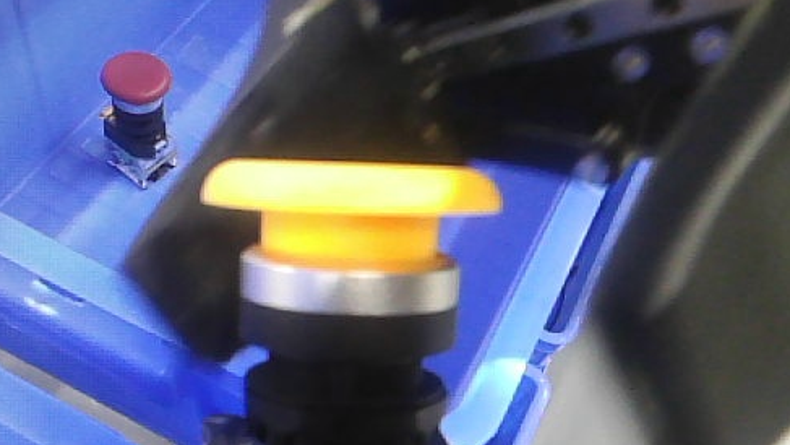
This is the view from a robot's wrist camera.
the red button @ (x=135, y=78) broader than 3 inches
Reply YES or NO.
NO.
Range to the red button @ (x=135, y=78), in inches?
Maybe 19 inches.
